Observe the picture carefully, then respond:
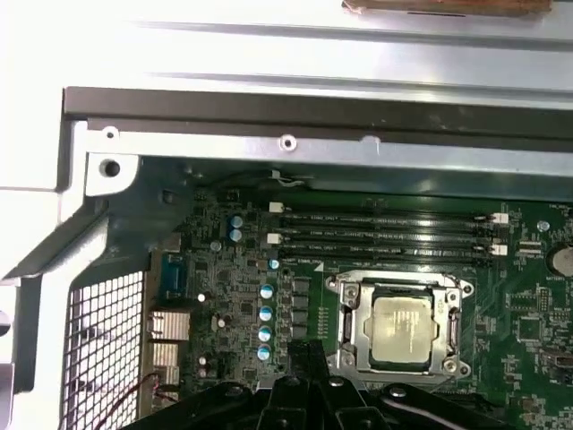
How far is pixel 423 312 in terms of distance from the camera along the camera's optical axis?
23.7 cm

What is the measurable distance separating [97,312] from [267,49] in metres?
0.221

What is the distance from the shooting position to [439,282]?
9.55 inches

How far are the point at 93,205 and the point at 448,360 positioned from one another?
234 mm

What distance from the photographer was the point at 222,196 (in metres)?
0.248

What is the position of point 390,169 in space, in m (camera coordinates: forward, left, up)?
(0.102, -0.030, 0.014)

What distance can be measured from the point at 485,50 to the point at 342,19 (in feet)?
0.376

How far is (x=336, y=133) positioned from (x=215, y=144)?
0.034 metres

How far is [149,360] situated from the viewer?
218 millimetres

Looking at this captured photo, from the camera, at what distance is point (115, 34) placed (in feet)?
0.899

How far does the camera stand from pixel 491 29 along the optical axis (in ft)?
0.899

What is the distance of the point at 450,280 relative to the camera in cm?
24.3

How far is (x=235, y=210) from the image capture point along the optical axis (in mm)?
247

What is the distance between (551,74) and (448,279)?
18.4 centimetres

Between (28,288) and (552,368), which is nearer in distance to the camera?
(28,288)

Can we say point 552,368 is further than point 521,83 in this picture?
No

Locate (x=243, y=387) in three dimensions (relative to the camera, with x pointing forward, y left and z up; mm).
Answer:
(109, 13, -52)

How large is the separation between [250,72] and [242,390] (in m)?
0.237

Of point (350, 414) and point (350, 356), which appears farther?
point (350, 356)

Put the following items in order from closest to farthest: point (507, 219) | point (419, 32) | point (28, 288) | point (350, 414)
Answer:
1. point (350, 414)
2. point (28, 288)
3. point (507, 219)
4. point (419, 32)

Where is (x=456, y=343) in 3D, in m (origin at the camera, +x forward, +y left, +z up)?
(0.238, -0.116, -0.084)

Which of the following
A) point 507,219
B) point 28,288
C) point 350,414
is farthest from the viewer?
point 507,219

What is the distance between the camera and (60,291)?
112mm
